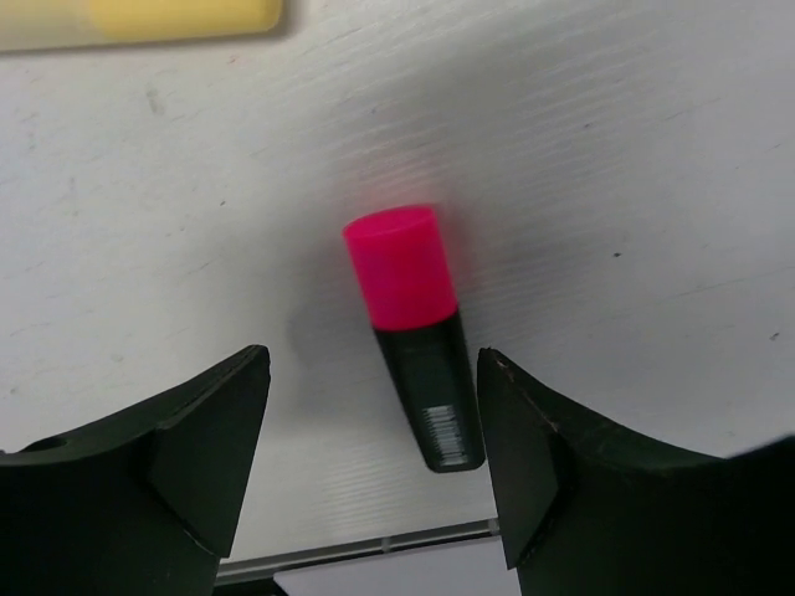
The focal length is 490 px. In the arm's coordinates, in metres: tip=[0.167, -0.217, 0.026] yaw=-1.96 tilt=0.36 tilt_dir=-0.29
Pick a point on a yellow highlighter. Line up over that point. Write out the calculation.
Yellow highlighter: pixel (31, 24)
Spot straight below the gripper: (372, 345)
Offset right in the picture ≈ -0.075 m
Offset up in the picture ≈ 0.089 m
Picture right, in the arm's axes = (cos(yaw), sin(yaw)) = (cos(-1.96), sin(-1.96)) = (-0.379, -0.925)
Picture up, in the arm's axes = (-sin(yaw), cos(yaw)) = (0.925, -0.379)
Move = offset right × picture right + offset up × picture up = -0.075 × (-0.379, -0.925) + 0.089 × (0.925, -0.379) = (0.111, 0.036) m
New position = tip + move = (0.167, -0.217) + (0.111, 0.036) = (0.278, -0.181) m
Distance to move = √(0.111² + 0.036²) = 0.117 m
Lined up to begin with (within 0.02 m)? 0.117 ≥ 0.02, so no
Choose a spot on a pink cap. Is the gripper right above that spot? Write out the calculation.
Pink cap: pixel (395, 248)
Spot straight below the gripper: (372, 345)
Offset right in the picture ≈ 0.008 m
Offset up in the picture ≈ 0.036 m
Picture right, in the arm's axes = (cos(yaw), sin(yaw)) = (cos(-1.96), sin(-1.96)) = (-0.379, -0.925)
Picture up, in the arm's axes = (-sin(yaw), cos(yaw)) = (0.925, -0.379)
Move = offset right × picture right + offset up × picture up = 0.008 × (-0.379, -0.925) + 0.036 × (0.925, -0.379) = (0.030, -0.021) m
New position = tip + move = (0.167, -0.217) + (0.030, -0.021) = (0.197, -0.238) m
Distance to move = √(0.030² + (-0.021)²) = 0.037 m
Lined up (within 0.02 m)? 0.037 ≥ 0.02, so no
